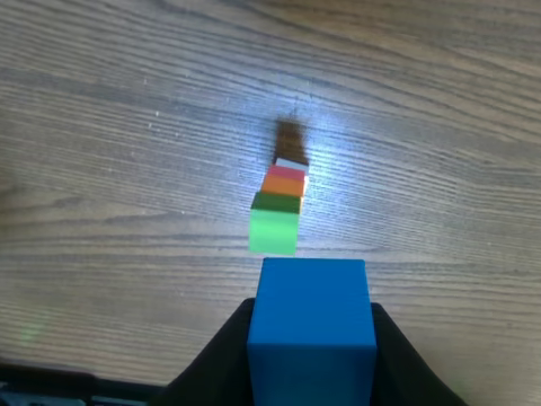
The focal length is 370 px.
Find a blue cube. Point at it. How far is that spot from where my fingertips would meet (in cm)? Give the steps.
Where the fingertips would meet: at (310, 320), depth ≈ 9.9 cm
Blue cube: at (312, 337), depth ≈ 7.4 cm
Forward = object depth - fingertip depth = 7.4 - 9.9 = -2.5 cm
Right of the fingertips ≈ 0.0 cm
Down from the fingertips ≈ -0.4 cm
Total distance = √(forward² + right² + down²) = √((-2.5)² + 0.0² + (-0.4)²) = 2.5 cm
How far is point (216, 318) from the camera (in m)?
0.345
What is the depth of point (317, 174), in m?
0.291
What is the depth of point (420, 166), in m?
0.289
